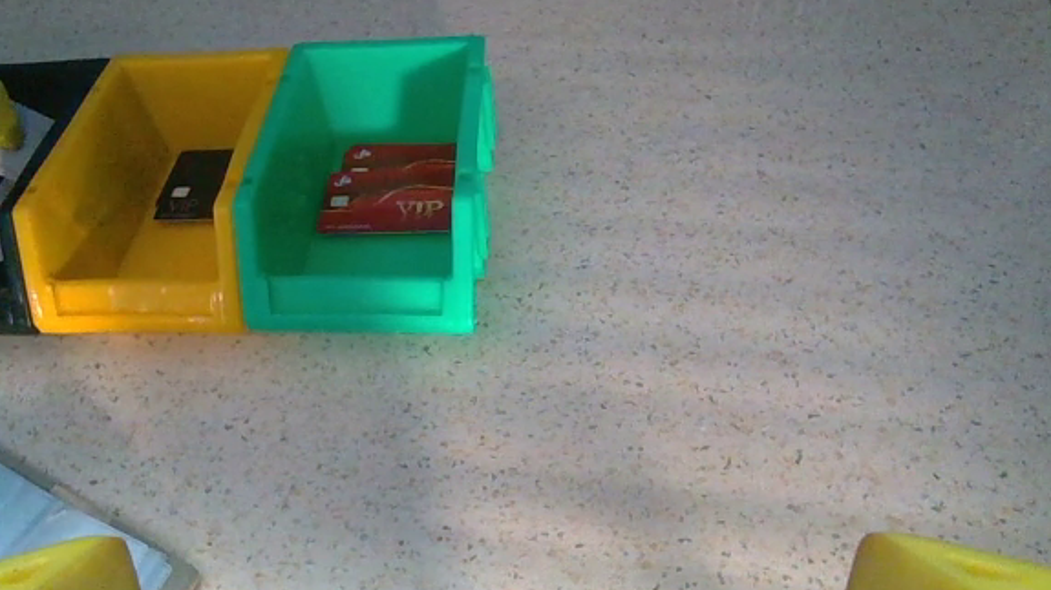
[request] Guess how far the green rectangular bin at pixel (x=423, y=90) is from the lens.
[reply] The depth of the green rectangular bin at pixel (x=423, y=90) is 17.4 in.
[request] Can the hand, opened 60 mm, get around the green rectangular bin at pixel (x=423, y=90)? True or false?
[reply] False
